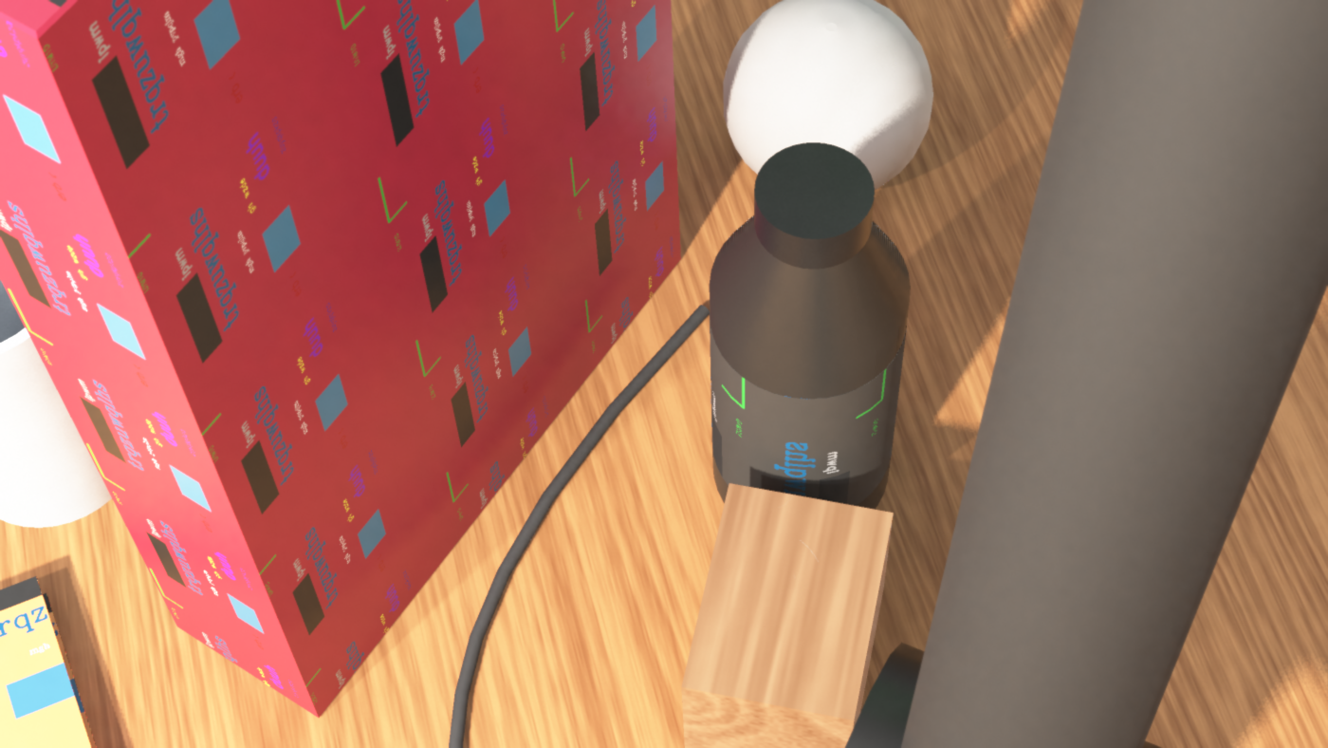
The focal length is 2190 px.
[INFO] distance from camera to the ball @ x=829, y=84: 66.5 cm
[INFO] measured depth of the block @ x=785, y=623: 58.7 cm
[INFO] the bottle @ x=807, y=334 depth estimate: 56.4 cm
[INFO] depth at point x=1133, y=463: 33.2 cm
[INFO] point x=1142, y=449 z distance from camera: 33.0 cm
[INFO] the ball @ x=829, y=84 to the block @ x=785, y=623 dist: 17.3 cm
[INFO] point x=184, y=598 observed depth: 61.2 cm
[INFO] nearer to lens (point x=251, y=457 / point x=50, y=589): Point x=251, y=457
